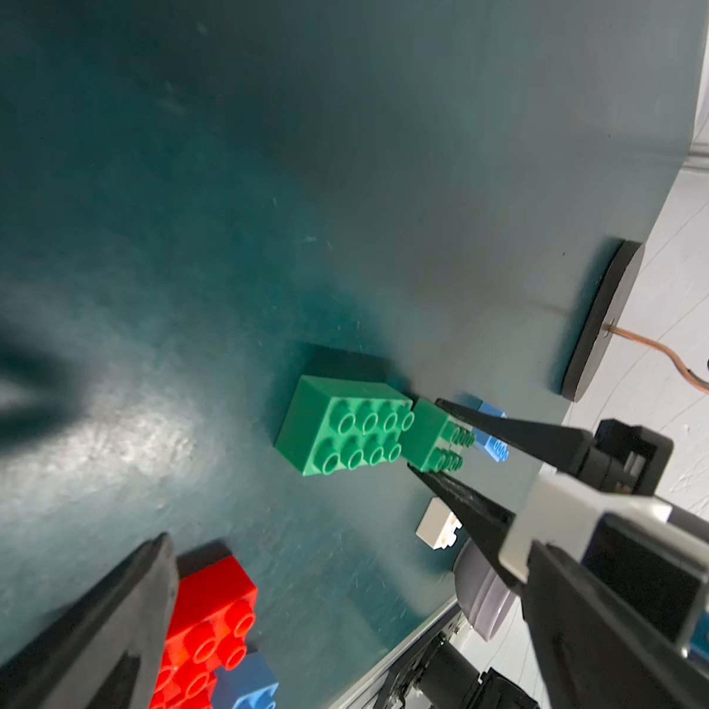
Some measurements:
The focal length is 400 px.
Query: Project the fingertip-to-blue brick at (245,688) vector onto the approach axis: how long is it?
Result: 35 mm
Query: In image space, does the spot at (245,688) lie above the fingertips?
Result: nope
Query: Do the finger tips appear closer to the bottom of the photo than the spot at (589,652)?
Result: nope
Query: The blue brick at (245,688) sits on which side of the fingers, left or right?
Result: left
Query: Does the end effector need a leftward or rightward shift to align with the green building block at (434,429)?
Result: right
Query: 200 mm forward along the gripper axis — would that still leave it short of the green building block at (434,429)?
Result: nope
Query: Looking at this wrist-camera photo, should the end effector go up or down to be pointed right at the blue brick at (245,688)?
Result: down
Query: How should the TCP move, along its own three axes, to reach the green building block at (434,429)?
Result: 41 mm right / 37 mm down / 98 mm forward
